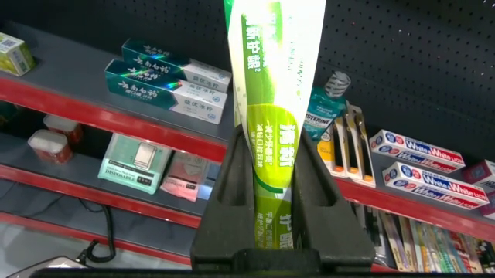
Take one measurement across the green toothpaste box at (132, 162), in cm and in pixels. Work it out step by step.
Physical size ≈ 18.1 cm
Edges: (105, 154), (163, 172)
Size in pixels = √((163 - 105)² + (172 - 154)²) = 61 px
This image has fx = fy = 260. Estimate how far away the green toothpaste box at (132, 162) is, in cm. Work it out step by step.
Depth = focal length · physical size / size in pixels = 260 · 18.1 / 61 = 77.1 cm
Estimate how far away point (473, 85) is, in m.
0.639
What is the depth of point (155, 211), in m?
0.808
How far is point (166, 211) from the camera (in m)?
0.806
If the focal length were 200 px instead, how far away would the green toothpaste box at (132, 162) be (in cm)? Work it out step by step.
Depth = focal length · physical size / size in pixels = 200 · 18.1 / 61 = 59.3 cm
